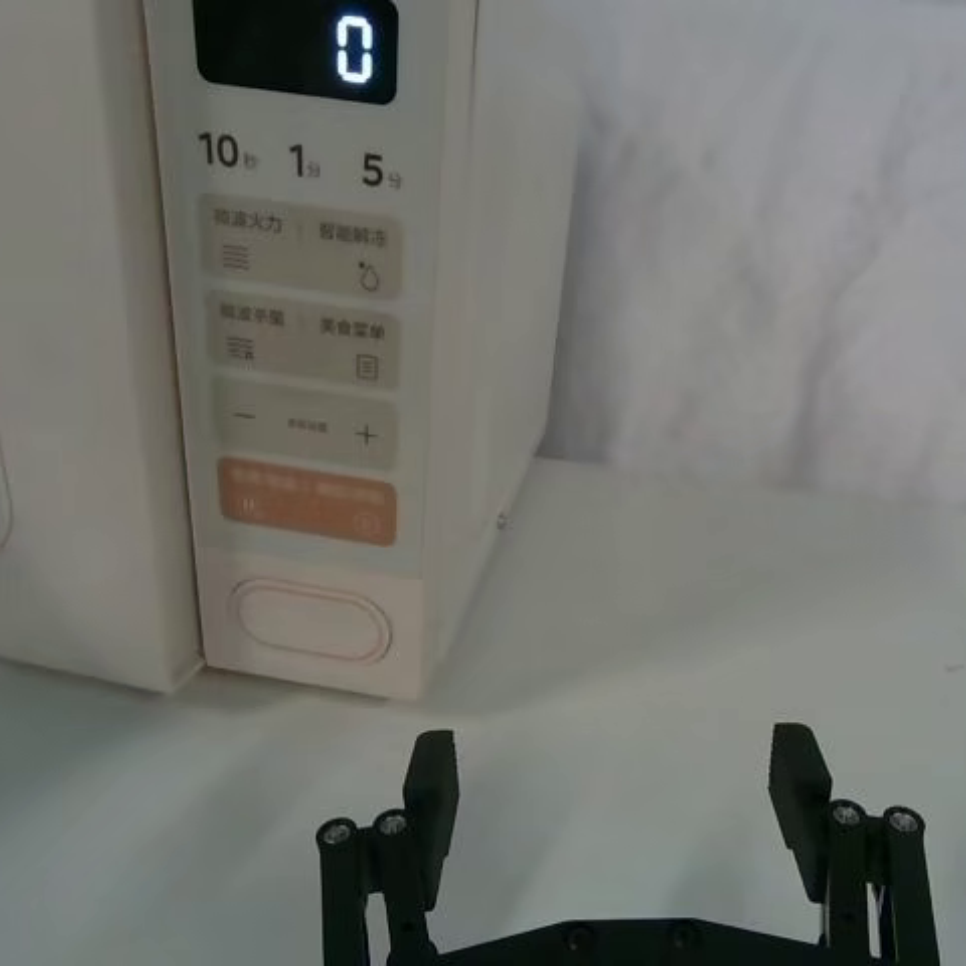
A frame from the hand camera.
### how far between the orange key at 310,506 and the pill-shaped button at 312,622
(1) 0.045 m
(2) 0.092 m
(1) 0.045 m

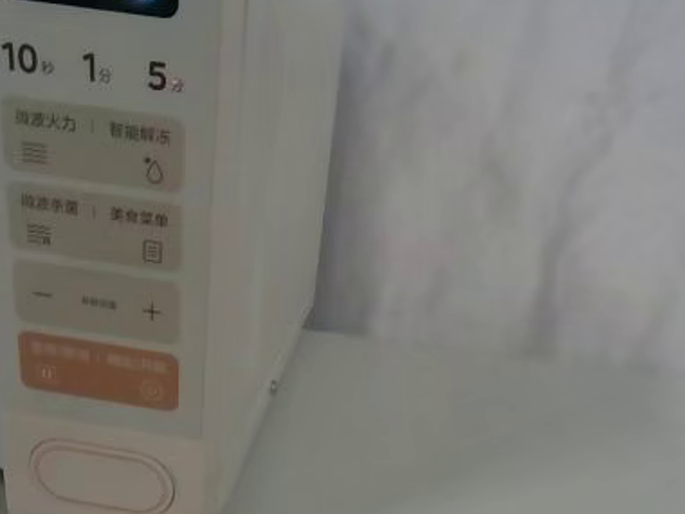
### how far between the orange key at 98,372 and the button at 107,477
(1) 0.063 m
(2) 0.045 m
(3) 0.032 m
(2) 0.045 m

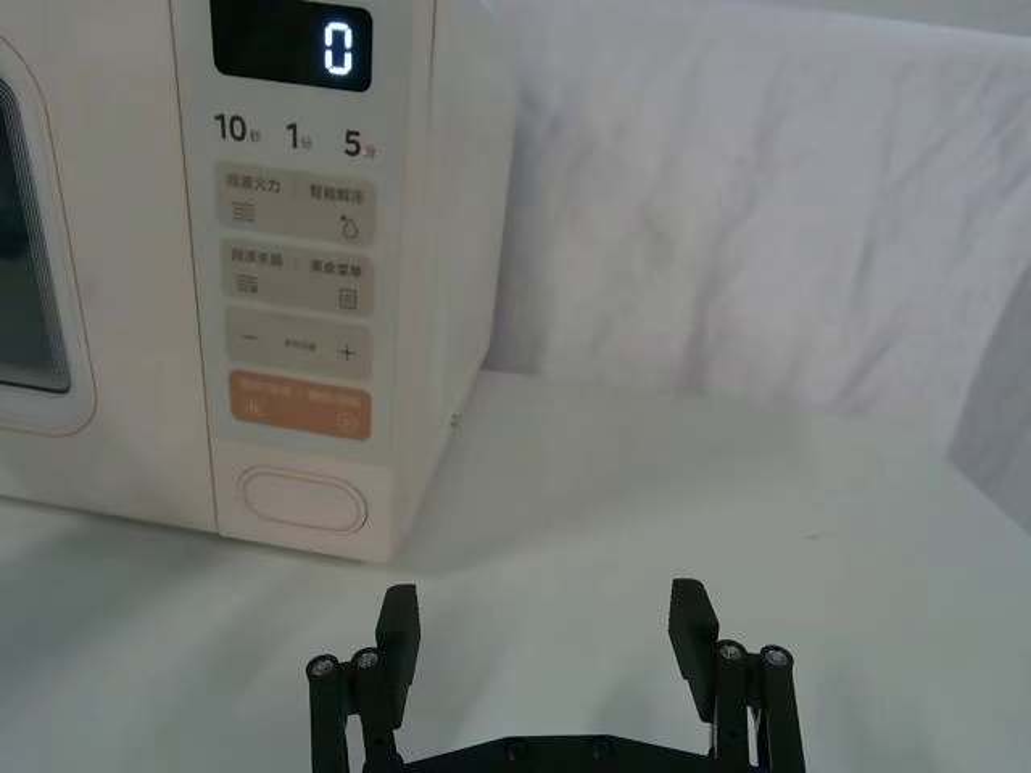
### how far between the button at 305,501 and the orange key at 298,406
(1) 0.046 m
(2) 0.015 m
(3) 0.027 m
(1) 0.046 m

